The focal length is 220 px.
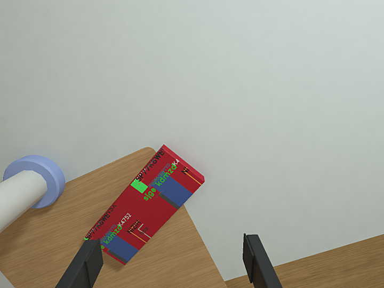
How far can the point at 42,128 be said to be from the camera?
360 mm

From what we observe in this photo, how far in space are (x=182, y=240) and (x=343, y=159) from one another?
1.038 ft

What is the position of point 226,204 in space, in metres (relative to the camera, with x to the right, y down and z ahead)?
(0.062, 0.108, 0.400)

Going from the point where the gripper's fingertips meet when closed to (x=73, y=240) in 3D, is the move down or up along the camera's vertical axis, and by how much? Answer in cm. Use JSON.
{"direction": "down", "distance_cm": 12.1}

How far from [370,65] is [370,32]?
45 millimetres

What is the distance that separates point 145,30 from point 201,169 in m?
0.231

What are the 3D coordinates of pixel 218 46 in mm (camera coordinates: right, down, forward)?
(39, -143, 328)

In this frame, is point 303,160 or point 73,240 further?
point 73,240

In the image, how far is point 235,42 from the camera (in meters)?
0.326

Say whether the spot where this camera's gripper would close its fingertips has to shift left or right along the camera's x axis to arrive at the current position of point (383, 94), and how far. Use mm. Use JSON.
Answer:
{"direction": "right", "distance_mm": 309}

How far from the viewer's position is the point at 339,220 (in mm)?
411

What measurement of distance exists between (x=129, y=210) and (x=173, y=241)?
0.110 meters

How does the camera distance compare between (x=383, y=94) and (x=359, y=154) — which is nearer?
(x=383, y=94)

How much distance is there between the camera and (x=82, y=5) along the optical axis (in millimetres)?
312

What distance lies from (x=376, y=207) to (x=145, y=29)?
493mm

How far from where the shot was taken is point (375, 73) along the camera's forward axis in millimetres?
340

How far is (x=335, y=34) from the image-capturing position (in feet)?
1.064

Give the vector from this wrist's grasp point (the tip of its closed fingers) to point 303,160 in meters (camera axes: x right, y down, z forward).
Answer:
(0.199, -0.031, 0.251)

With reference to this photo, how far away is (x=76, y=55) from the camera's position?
0.330m

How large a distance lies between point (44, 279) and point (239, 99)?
0.505 m

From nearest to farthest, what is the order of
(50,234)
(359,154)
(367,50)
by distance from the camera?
1. (367,50)
2. (359,154)
3. (50,234)

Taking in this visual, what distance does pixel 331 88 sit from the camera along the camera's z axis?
345 millimetres

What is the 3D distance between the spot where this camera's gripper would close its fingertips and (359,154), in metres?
0.386

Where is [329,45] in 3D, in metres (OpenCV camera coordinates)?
(0.201, -0.144, 0.328)

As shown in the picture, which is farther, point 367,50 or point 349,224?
point 349,224

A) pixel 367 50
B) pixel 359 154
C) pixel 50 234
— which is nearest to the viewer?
pixel 367 50

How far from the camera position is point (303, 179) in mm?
387
